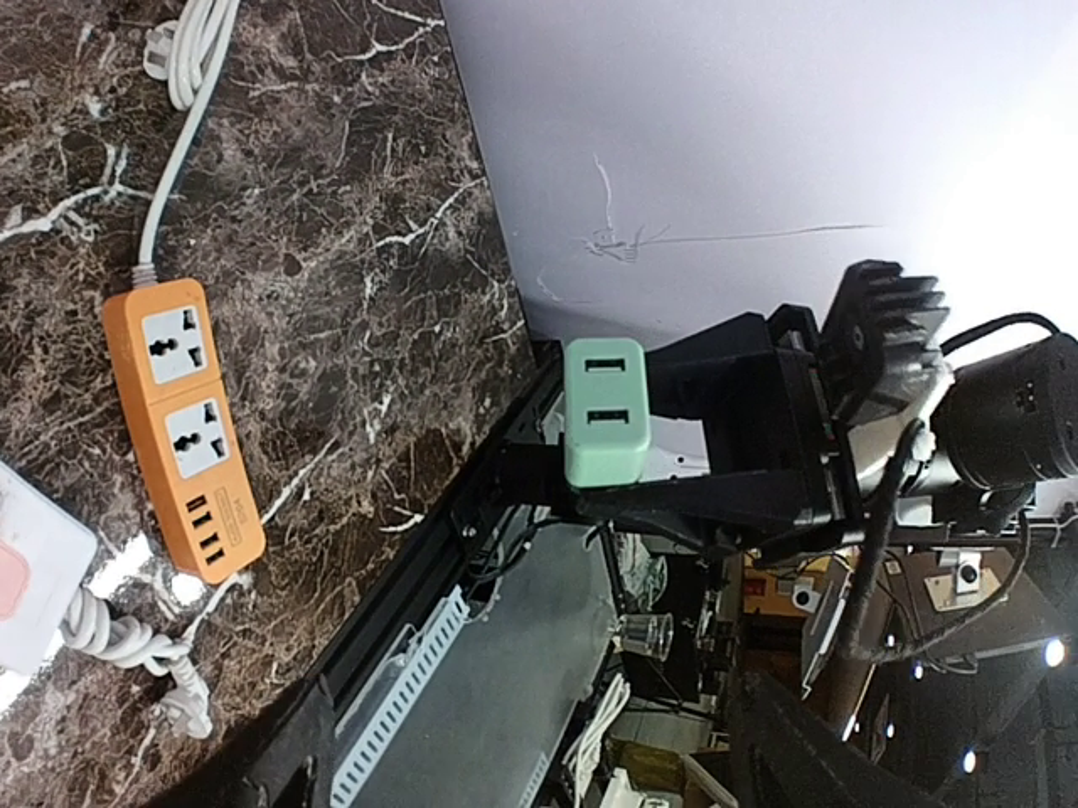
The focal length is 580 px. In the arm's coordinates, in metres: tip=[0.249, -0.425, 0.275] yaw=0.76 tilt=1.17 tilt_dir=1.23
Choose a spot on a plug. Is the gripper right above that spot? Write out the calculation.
Plug: at (605, 409)
Spot straight below the gripper: (64, 538)
Gap right in the picture: about 0.085 m
Gap up in the picture: about 0.053 m
Picture right, in the arm's axes = (cos(yaw), sin(yaw)) = (cos(0.76), sin(0.76)) = (0.725, 0.689)
Picture up, in the arm's axes = (-sin(yaw), cos(yaw)) = (-0.689, 0.725)
Move = gap right * picture right + gap up * picture up = 0.085 * (0.725, 0.689) + 0.053 * (-0.689, 0.725) = (0.025, 0.097) m
Target = tip + move = (0.249, -0.425) + (0.025, 0.097) = (0.274, -0.328) m
Length of the move = sqrt(0.025^2 + 0.097^2) = 0.100 m
Lined up (within 0.02 m)? 0.100 >= 0.02, so no
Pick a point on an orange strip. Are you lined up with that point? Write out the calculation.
Orange strip: at (182, 430)
Spot straight below the gripper: (64, 538)
Gap right in the picture: about 0.068 m
Gap up in the picture: about 0.047 m
Picture right, in the arm's axes = (cos(yaw), sin(yaw)) = (cos(0.76), sin(0.76)) = (0.725, 0.689)
Picture up, in the arm's axes = (-sin(yaw), cos(yaw)) = (-0.689, 0.725)
Move = gap right * picture right + gap up * picture up = 0.068 * (0.725, 0.689) + 0.047 * (-0.689, 0.725) = (0.017, 0.081) m
Target = tip + move = (0.249, -0.425) + (0.017, 0.081) = (0.266, -0.344) m
Length of the move = sqrt(0.017^2 + 0.081^2) = 0.083 m
Lined up (within 0.02 m)? 0.083 >= 0.02, so no
